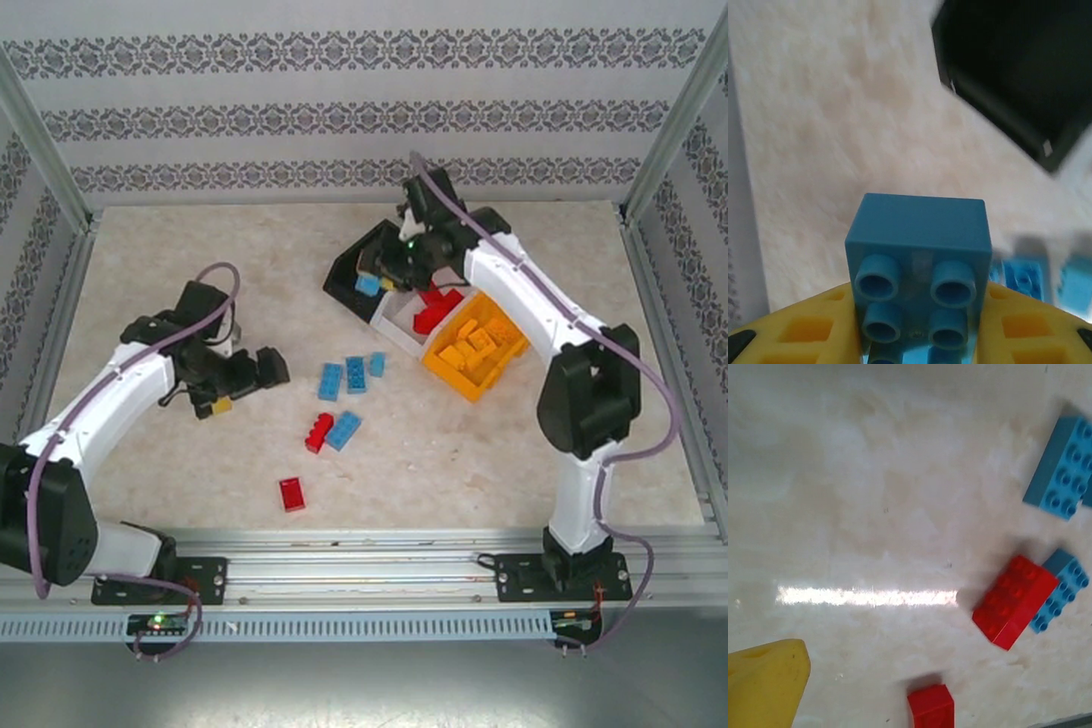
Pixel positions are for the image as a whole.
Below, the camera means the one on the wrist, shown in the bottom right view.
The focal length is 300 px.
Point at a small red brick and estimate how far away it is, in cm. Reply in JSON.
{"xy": [931, 707], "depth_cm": 21.7}
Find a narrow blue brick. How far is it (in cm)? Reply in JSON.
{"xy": [1062, 590], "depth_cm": 23.0}
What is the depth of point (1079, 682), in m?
0.325
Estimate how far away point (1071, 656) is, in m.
0.302
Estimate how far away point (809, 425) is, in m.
0.149
